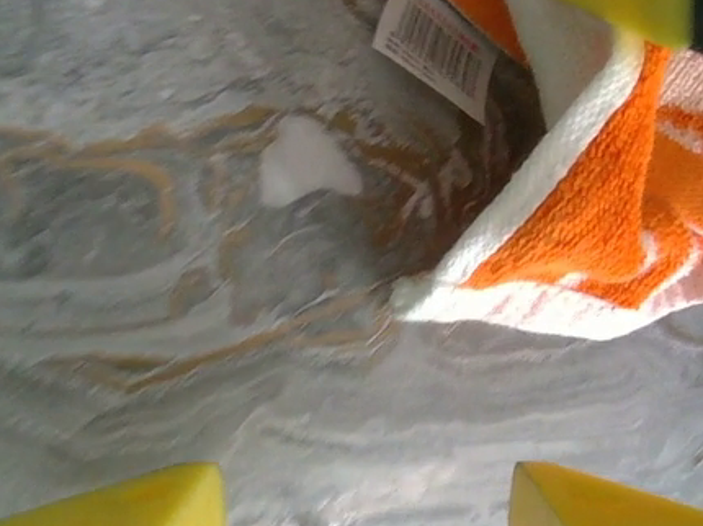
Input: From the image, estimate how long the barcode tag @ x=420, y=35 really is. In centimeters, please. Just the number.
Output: 2.9
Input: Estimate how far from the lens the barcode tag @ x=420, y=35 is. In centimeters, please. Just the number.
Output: 14.0
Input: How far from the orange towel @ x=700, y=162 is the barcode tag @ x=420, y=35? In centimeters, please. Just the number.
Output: 6.7
